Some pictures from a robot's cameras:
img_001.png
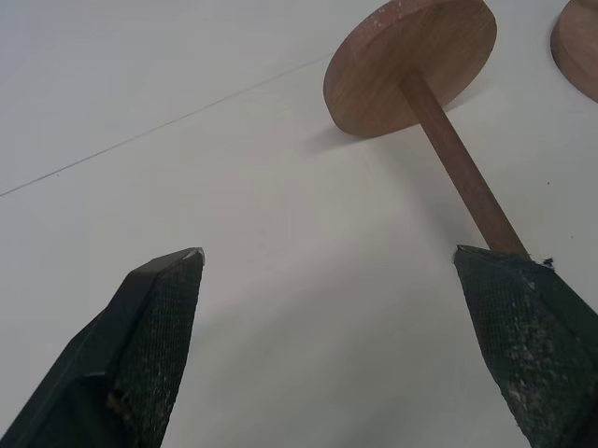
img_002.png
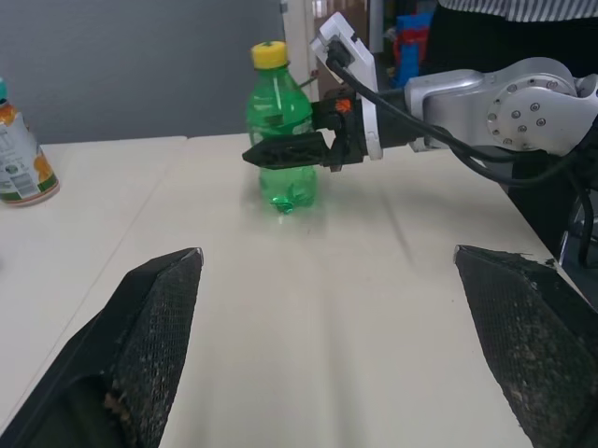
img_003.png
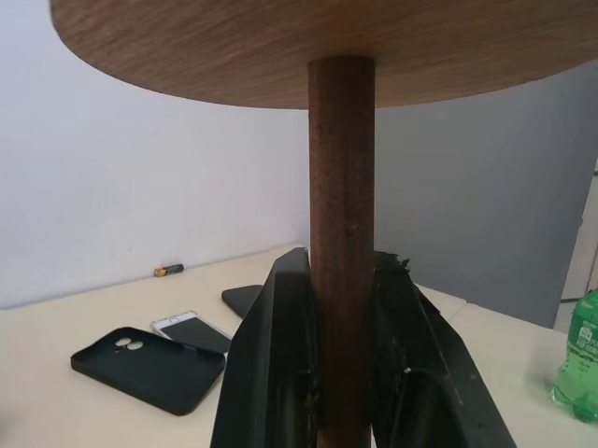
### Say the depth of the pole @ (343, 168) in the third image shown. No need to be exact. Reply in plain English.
About 3in.

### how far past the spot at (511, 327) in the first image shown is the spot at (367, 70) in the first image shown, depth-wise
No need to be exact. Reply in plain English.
4in farther.

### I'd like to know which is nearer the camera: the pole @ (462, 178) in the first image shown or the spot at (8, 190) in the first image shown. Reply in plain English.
The closer one is the pole @ (462, 178) in the first image shown.

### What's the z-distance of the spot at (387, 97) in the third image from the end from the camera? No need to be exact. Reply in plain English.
8in.

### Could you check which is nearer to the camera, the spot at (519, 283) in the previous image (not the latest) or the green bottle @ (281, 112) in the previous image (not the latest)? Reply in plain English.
It's the spot at (519, 283) in the previous image (not the latest).

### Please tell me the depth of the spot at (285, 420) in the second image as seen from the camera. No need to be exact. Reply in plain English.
9in, roughly.

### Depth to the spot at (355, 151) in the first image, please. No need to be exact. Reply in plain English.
Around 9in.

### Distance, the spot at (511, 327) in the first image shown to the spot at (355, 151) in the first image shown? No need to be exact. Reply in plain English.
Approximately 6in.

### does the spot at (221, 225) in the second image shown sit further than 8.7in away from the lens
yes

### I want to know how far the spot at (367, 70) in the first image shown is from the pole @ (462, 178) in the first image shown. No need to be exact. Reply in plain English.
Close to 3in.

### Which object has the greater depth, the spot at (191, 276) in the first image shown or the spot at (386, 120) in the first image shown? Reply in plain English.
I think the spot at (386, 120) in the first image shown.

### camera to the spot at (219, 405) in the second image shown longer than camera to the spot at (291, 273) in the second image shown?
no

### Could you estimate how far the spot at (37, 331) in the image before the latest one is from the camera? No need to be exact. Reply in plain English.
Roughly 11in.

